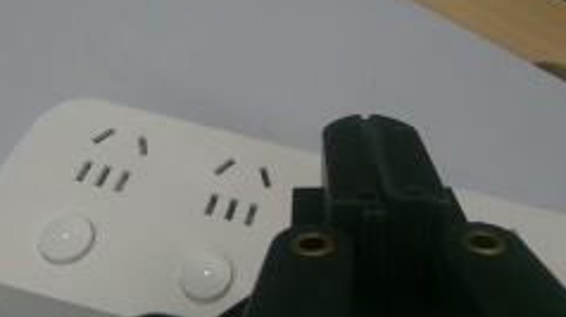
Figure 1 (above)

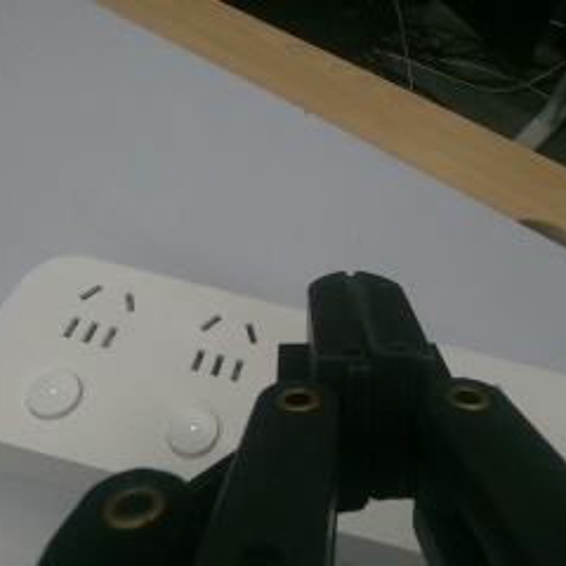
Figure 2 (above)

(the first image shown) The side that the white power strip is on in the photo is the left.
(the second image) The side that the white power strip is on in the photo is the left.
